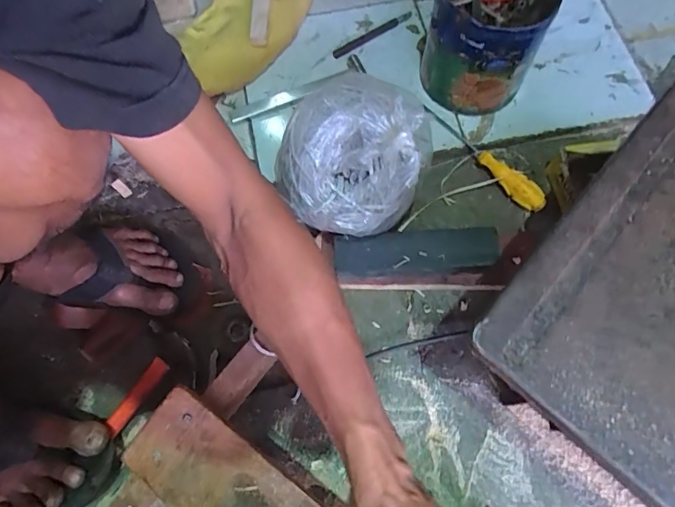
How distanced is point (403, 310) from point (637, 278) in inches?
10.95

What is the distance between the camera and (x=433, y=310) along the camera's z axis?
557 millimetres

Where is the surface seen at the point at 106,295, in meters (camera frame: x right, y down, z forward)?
(-0.271, 0.050, 0.524)

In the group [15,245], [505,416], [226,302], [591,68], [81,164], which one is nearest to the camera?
[81,164]

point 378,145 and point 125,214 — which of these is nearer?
point 378,145

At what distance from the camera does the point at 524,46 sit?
0.530m

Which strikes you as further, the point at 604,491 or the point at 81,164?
the point at 604,491

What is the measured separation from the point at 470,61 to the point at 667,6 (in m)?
0.526

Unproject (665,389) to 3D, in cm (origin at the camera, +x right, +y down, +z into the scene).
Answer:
(21.2, 8.8, 29.0)

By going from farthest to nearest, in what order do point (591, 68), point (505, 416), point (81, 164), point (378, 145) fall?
point (591, 68), point (505, 416), point (378, 145), point (81, 164)

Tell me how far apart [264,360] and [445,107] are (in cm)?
43.5

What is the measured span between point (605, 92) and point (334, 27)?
0.425 m

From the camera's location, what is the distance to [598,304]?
313mm

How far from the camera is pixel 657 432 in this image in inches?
11.05

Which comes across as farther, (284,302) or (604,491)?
(604,491)

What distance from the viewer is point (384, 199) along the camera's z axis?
47.3 cm

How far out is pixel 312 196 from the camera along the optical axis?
0.480 metres

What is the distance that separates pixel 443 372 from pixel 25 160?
0.459m

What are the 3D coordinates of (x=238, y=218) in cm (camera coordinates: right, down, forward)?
(-7.4, -2.6, 33.1)

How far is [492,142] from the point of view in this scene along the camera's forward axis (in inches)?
25.29

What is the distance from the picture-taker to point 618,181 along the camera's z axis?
1.143ft

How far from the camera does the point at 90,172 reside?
0.252 m

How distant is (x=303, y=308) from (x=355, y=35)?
0.512 m
